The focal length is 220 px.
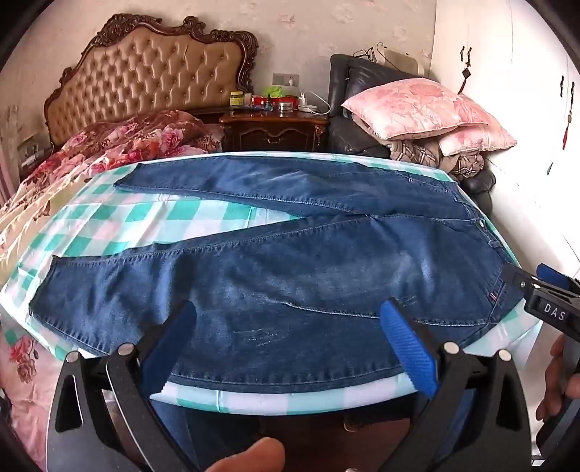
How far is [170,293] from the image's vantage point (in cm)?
24.1

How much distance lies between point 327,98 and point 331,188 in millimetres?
1171

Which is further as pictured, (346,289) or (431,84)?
(431,84)

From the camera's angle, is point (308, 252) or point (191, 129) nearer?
point (308, 252)

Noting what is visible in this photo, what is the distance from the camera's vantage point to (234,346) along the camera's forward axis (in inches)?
8.05

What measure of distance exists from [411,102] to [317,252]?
2.731 feet

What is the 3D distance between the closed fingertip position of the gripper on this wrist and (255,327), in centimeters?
11.3

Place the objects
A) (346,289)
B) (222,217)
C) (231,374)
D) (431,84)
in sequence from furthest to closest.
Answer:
(431,84) → (222,217) → (346,289) → (231,374)

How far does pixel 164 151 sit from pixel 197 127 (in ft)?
0.923

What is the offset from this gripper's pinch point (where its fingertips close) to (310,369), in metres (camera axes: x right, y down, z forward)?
(0.021, 0.092, 0.060)

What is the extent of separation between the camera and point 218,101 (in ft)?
4.006

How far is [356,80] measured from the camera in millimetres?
1002

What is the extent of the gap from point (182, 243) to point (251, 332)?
0.567ft

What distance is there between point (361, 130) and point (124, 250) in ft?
3.246

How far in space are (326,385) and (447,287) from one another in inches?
8.51

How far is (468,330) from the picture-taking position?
7.93 inches

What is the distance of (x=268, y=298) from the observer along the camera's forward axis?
248 millimetres

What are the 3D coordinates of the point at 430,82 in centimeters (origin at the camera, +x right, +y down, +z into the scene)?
(67.8, -74.9, 70.5)

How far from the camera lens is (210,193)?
1.354 feet

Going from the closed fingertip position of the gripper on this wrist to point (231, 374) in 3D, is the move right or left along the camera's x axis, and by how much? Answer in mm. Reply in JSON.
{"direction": "left", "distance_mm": 55}

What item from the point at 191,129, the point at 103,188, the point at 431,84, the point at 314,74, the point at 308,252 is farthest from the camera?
the point at 314,74

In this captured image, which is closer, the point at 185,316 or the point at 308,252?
the point at 185,316

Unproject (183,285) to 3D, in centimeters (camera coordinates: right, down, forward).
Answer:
(-13.2, 5.7, 25.2)

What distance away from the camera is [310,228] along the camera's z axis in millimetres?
340

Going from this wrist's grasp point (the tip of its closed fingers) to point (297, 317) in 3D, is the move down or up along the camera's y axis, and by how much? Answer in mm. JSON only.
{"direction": "down", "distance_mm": 50}

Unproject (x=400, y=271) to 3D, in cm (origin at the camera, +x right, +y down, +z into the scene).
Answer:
(15.4, 4.5, 28.1)

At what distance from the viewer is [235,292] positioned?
25.1 centimetres
